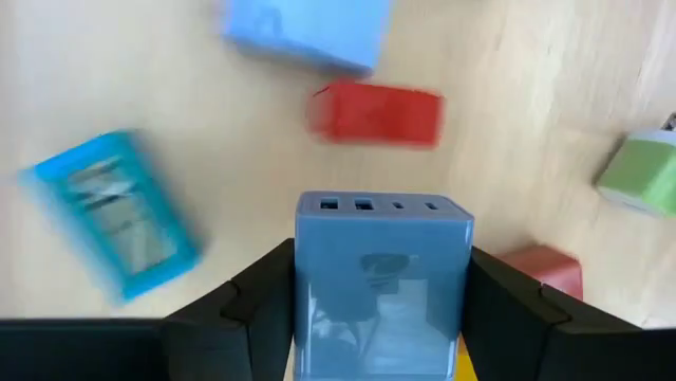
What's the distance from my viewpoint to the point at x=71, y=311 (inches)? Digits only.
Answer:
6.0
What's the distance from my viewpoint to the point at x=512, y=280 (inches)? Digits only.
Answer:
3.0
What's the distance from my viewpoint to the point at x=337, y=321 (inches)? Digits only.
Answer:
3.3
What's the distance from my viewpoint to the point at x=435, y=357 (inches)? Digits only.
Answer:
3.4
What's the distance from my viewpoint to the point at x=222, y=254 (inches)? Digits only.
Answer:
6.3
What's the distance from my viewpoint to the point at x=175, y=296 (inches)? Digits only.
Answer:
6.3
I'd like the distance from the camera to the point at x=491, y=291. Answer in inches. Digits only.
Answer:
3.0
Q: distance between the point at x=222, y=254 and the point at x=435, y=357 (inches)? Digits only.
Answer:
4.3
